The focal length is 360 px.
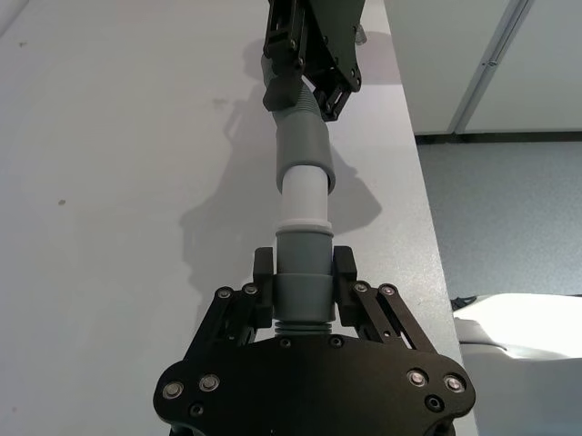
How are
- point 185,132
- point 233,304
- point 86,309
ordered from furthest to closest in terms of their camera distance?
point 185,132
point 86,309
point 233,304

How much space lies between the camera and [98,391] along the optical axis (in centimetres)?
19.9

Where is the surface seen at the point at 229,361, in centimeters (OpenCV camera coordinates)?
(-1.9, 4.6, 11.4)

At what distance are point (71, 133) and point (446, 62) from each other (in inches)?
41.04

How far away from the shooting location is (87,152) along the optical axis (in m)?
0.319

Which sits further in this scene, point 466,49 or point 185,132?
point 466,49

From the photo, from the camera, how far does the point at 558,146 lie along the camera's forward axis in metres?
1.452

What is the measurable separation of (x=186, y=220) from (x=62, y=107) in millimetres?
195

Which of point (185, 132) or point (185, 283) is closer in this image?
point (185, 283)

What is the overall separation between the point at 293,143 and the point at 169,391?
0.127 m

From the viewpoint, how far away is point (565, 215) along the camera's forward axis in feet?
3.906

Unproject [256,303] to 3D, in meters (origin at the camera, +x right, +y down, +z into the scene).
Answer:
(-0.014, 0.036, 0.153)

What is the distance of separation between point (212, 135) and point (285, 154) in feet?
0.640

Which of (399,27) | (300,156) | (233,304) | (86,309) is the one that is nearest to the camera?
(233,304)

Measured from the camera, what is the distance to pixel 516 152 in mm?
1389

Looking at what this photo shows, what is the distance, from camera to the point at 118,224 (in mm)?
274

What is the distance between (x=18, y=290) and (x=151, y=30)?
382 mm

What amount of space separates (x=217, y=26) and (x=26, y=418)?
1.582 feet

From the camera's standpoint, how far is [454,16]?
36.90 inches

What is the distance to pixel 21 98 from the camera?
1.155ft

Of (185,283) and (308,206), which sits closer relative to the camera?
(308,206)

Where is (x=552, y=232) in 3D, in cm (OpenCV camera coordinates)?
(83.8, 4.2, 113.2)

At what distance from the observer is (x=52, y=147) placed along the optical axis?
0.316 meters
